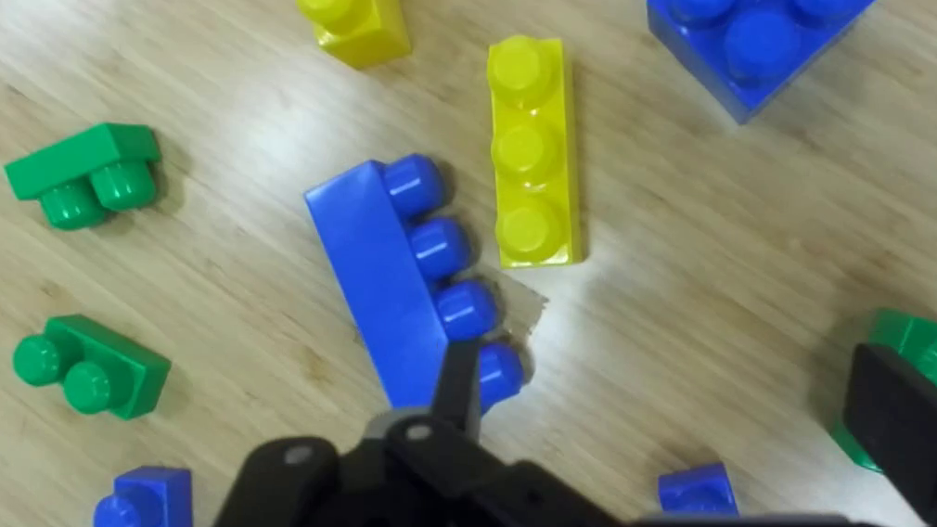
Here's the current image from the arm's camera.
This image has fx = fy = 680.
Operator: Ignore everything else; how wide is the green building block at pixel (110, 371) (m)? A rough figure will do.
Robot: 0.04
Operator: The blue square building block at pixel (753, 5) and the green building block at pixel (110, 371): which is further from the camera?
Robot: green building block
